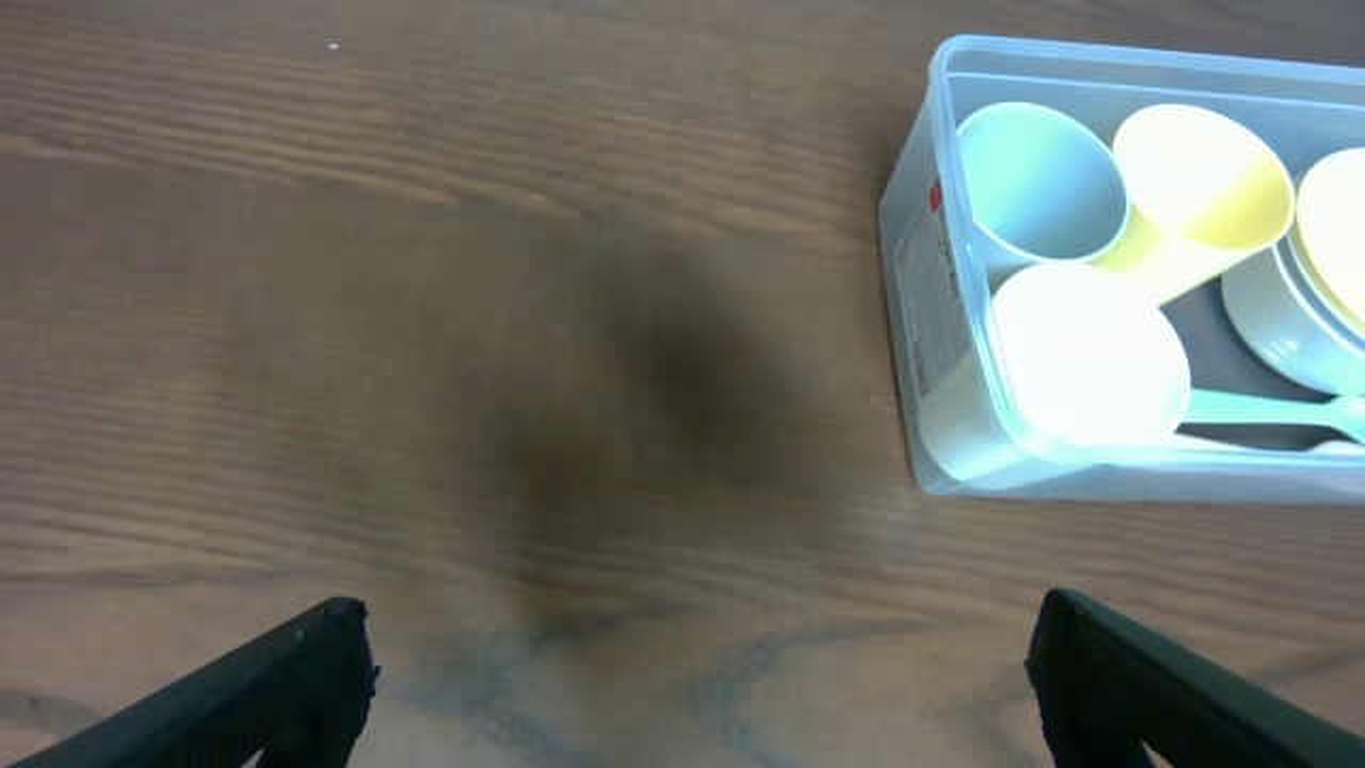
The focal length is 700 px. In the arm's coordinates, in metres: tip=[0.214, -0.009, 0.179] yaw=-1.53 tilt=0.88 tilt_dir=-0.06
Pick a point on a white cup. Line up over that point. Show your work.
White cup: pixel (1088, 342)
Where the gripper would land: (621, 670)
Gap right in the picture ≈ 0.157 m
Gap up in the picture ≈ 0.108 m
Picture right, in the arm's axes = (cos(yaw), sin(yaw)) = (cos(-1.53), sin(-1.53)) = (0.041, -0.999)
Picture up, in the arm's axes = (-sin(yaw), cos(yaw)) = (0.999, 0.041)
Move = gap right × picture right + gap up × picture up = 0.157 × (0.041, -0.999) + 0.108 × (0.999, 0.041) = (0.114, -0.152) m
Goal = tip + move = (0.214, -0.009) + (0.114, -0.152) = (0.328, -0.161) m
Distance to move = √(0.114² + (-0.152)²) = 0.190 m
Lined up to begin with (within 0.02 m)? 0.190 ≥ 0.02, so no
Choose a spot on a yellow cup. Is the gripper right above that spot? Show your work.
Yellow cup: pixel (1206, 178)
Where the gripper would land: (621, 670)
Gap right in the picture ≈ 0.241 m
Gap up in the picture ≈ 0.200 m
Picture right, in the arm's axes = (cos(yaw), sin(yaw)) = (cos(-1.53), sin(-1.53)) = (0.041, -0.999)
Picture up, in the arm's axes = (-sin(yaw), cos(yaw)) = (0.999, 0.041)
Move = gap right × picture right + gap up × picture up = 0.241 × (0.041, -0.999) + 0.200 × (0.999, 0.041) = (0.210, -0.233) m
Goal = tip + move = (0.214, -0.009) + (0.210, -0.233) = (0.424, -0.242) m
Distance to move = √(0.210² + (-0.233)²) = 0.314 m
Lined up (within 0.02 m)? 0.314 ≥ 0.02, so no
